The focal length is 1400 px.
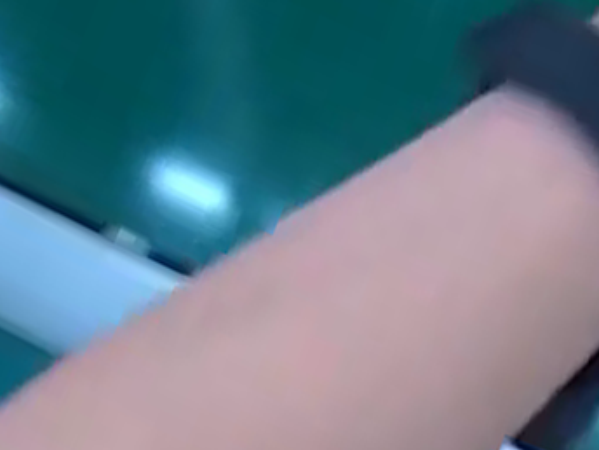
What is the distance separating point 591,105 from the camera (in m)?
0.277

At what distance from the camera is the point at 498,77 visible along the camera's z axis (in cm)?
27.8

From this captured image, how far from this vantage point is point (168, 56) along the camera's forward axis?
37.48 inches

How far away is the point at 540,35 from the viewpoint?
0.902 feet

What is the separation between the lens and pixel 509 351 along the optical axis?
0.855 ft

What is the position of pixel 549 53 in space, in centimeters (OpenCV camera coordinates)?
(5.0, -3.4, 27.6)

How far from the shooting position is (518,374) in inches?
10.33

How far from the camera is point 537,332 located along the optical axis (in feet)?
0.860

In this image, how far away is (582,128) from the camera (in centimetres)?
27.7

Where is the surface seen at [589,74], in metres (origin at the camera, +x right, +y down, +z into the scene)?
(0.058, -0.030, 0.276)

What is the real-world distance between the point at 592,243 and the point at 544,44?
4.2 cm

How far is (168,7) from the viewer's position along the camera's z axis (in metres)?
0.945

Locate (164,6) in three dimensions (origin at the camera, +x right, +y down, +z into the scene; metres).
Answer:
(-0.092, -0.149, 0.948)
